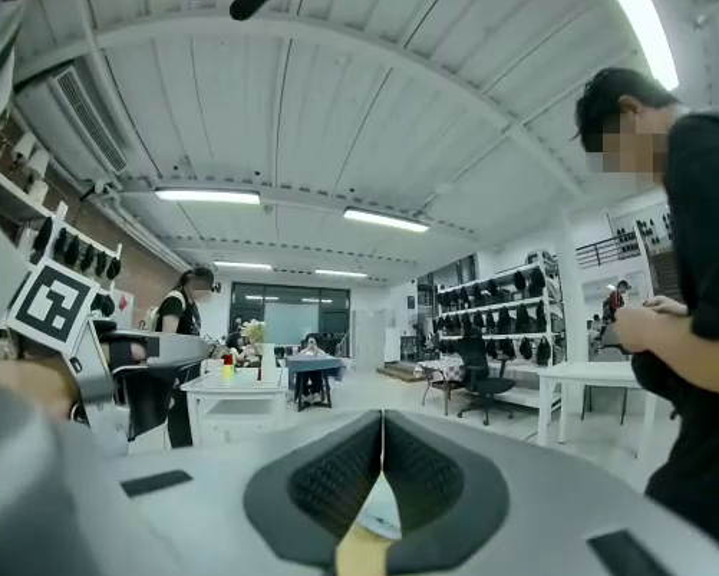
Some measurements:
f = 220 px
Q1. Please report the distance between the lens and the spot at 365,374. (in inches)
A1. About 206.2 inches from the camera.

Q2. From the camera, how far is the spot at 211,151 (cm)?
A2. Maybe 190.7 centimeters.

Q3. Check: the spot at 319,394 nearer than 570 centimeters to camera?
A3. yes

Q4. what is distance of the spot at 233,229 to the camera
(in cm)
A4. The spot at 233,229 sits about 358.5 centimeters away.

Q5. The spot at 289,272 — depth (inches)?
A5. 203.4 inches or so.

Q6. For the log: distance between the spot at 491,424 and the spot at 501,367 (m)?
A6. 0.758 meters or so.

